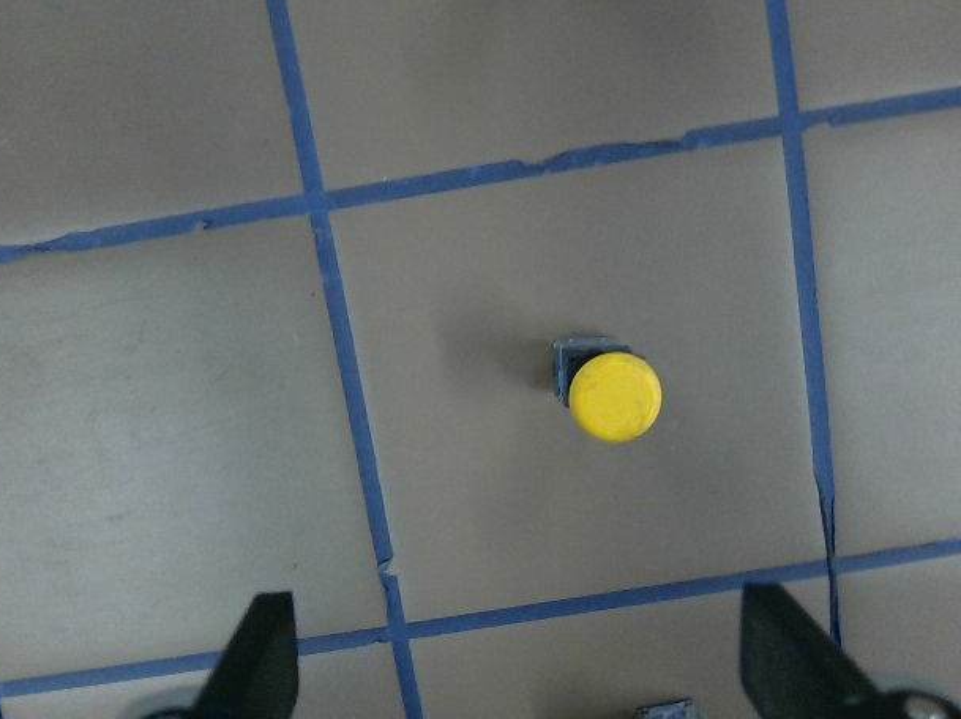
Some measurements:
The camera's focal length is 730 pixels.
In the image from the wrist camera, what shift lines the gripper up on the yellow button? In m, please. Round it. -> right 0.05 metres and up 0.02 metres
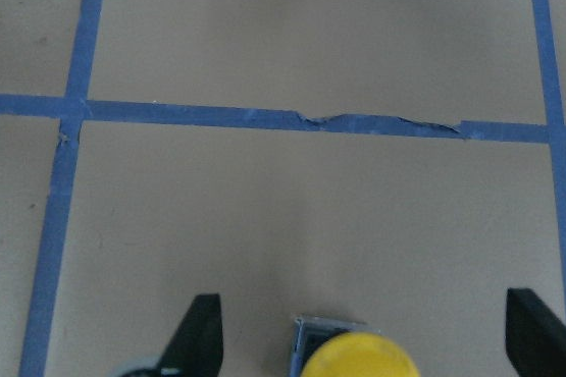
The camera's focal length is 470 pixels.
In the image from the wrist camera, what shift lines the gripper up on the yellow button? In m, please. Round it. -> left 0.00 metres and down 0.03 metres
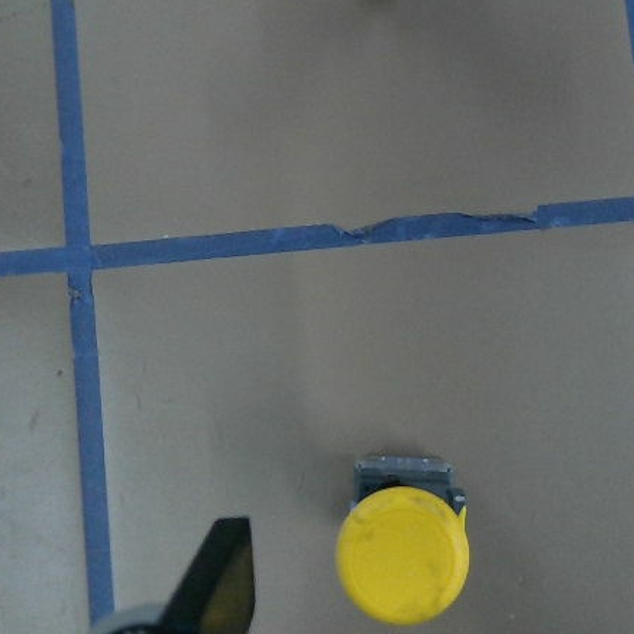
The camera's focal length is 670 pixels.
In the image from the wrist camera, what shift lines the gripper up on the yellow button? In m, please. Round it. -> left 0.01 metres and down 0.02 metres
